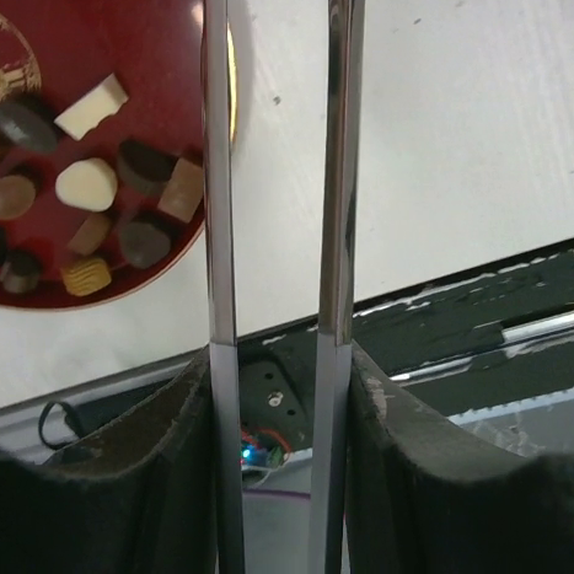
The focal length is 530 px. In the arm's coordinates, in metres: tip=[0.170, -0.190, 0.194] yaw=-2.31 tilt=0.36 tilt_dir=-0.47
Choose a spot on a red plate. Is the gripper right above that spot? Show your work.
Red plate: pixel (130, 35)
Spot straight below the gripper: (317, 151)
Error right in the picture ≈ -0.099 m
Error up in the picture ≈ 0.063 m
Picture right, in the arm's axes = (cos(yaw), sin(yaw)) = (cos(-2.31), sin(-2.31)) = (-0.674, -0.739)
Picture up, in the arm's axes = (-sin(yaw), cos(yaw)) = (0.739, -0.674)
Move = error right × picture right + error up × picture up = -0.099 × (-0.674, -0.739) + 0.063 × (0.739, -0.674) = (0.113, 0.031) m
Target = tip + move = (0.170, -0.190) + (0.113, 0.031) = (0.283, -0.159) m
Length of the move = √(0.113² + 0.031²) = 0.117 m
Lined up (within 0.02 m)? 0.117 ≥ 0.02, so no
